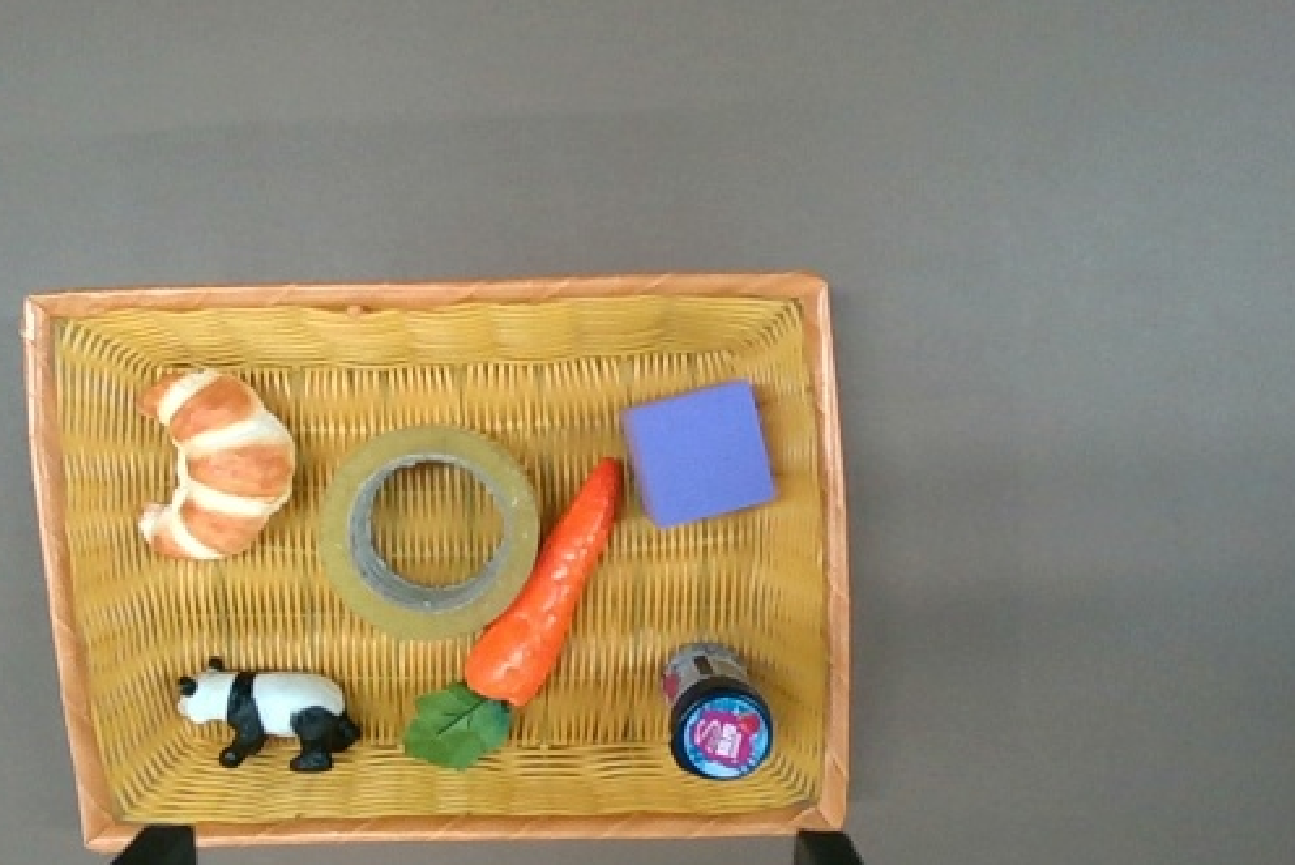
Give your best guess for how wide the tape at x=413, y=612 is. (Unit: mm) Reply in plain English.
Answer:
Best guess: 110 mm.
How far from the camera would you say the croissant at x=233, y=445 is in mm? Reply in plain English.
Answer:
Roughly 506 mm.
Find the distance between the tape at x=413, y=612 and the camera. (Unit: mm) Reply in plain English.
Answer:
Around 514 mm.
